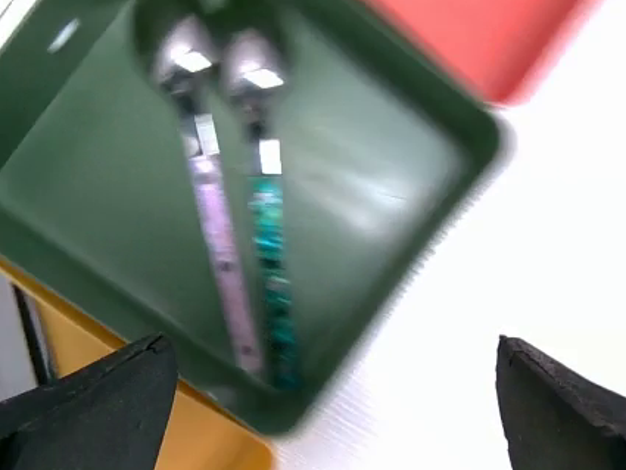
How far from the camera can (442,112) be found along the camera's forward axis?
307 mm

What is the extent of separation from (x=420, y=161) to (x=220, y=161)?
0.108 meters

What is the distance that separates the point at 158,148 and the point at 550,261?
227 mm

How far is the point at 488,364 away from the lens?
32.6cm

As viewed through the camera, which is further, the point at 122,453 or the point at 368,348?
the point at 368,348

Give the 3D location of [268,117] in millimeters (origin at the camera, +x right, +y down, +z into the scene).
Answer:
(-23, -62, 315)

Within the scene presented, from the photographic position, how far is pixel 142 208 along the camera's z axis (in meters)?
0.314

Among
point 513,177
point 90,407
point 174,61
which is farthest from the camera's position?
point 513,177

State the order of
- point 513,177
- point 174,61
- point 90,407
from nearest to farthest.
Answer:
point 90,407 < point 174,61 < point 513,177

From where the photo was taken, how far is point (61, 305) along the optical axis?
10.19 inches

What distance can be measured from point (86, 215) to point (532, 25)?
0.262 m

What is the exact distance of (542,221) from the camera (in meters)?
0.326

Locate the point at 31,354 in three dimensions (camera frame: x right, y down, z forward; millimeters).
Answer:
(-146, 62, 306)

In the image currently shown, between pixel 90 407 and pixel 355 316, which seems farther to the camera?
pixel 355 316

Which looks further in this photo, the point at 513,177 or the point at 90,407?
the point at 513,177

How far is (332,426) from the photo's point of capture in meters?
0.322

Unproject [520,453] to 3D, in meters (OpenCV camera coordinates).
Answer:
(0.046, 0.048, 0.120)

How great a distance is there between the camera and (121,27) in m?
0.312

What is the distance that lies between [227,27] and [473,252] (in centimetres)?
17.9

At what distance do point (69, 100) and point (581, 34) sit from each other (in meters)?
0.280

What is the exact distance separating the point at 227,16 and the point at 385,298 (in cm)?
16.8

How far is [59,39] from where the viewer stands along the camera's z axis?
0.278 meters

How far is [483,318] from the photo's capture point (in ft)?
1.067
